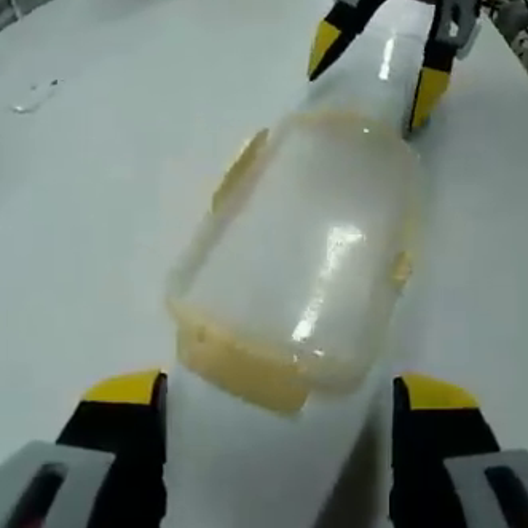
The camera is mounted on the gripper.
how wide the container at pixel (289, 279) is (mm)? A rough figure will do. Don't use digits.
One hundred seventeen millimetres.

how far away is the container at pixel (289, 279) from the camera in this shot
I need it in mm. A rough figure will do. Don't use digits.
One hundred seventy-three millimetres.

